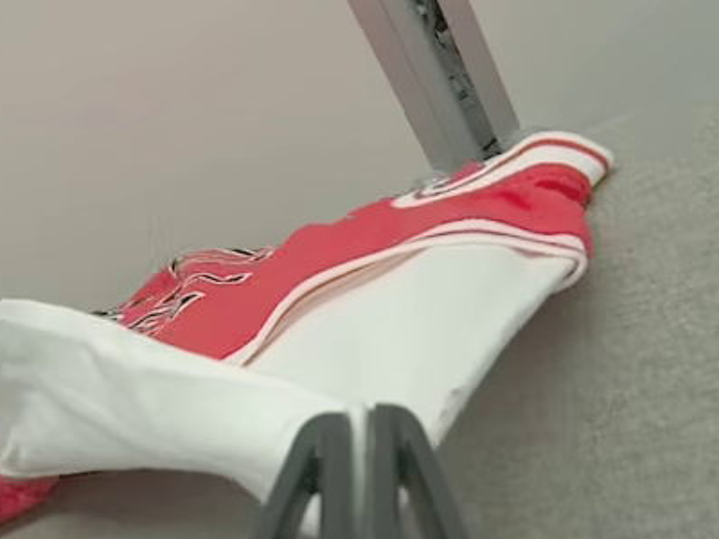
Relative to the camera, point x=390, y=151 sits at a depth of 62 cm.
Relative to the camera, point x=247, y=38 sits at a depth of 59 cm.
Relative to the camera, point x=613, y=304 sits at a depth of 23 cm.
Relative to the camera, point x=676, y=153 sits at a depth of 29 cm.
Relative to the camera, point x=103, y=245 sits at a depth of 69 cm.
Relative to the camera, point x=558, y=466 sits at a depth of 19 cm.
